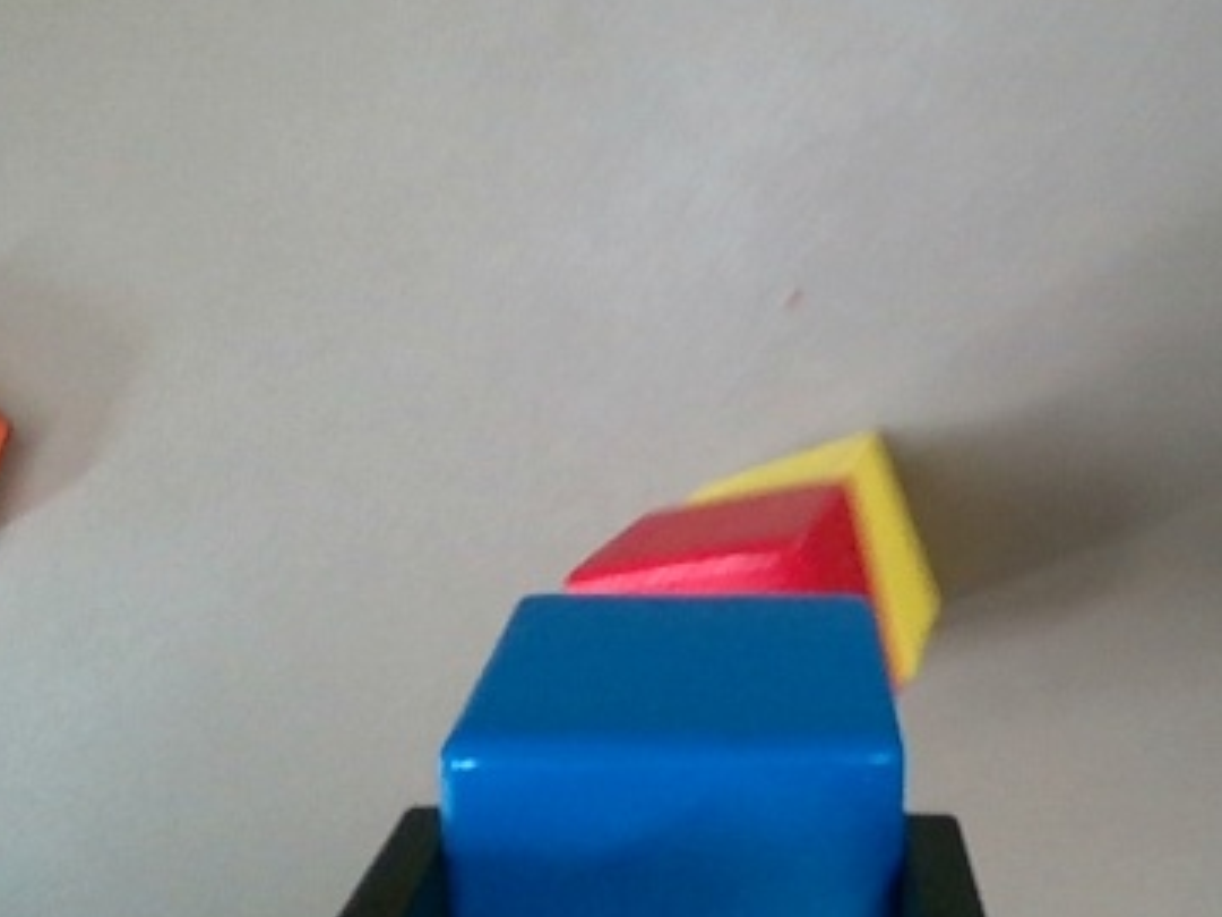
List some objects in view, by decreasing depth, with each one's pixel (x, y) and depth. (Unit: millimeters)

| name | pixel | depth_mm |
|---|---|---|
| yellow cube | [908, 596] | 305 |
| red cube | [799, 538] | 237 |

